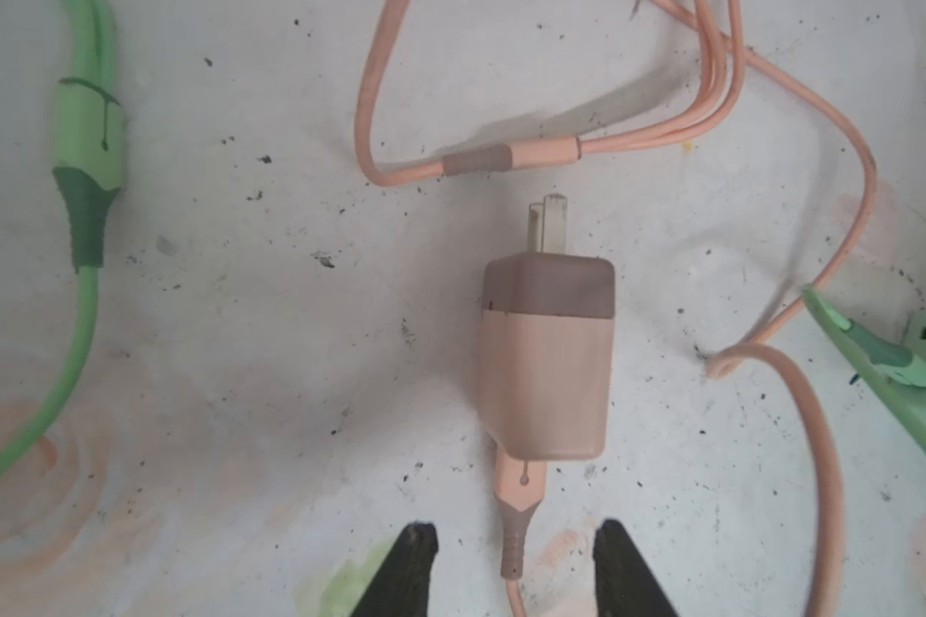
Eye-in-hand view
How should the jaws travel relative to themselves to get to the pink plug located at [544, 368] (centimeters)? right by 0.8, then up by 1.8, then forward by 3.1
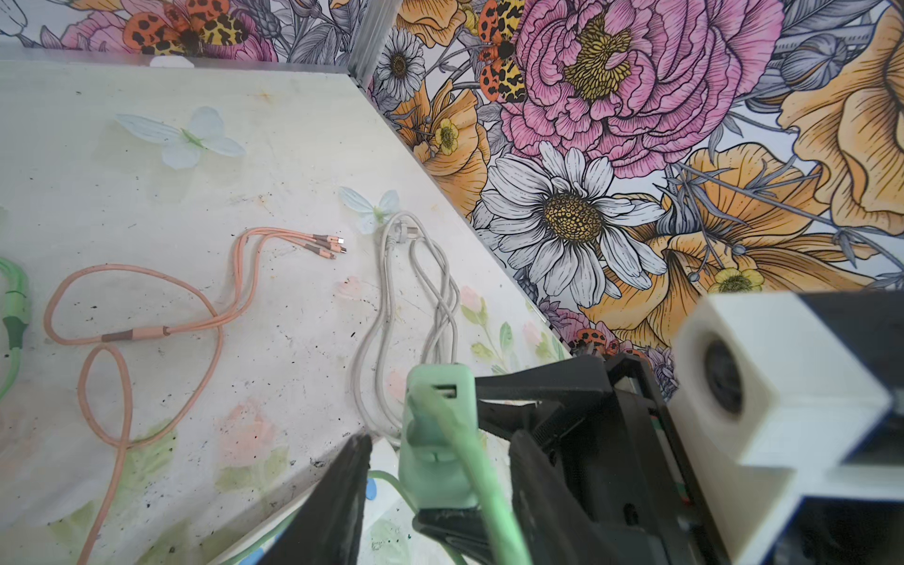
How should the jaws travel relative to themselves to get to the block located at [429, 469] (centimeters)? left by 0.3, then down by 1.5, then forward by 0.6
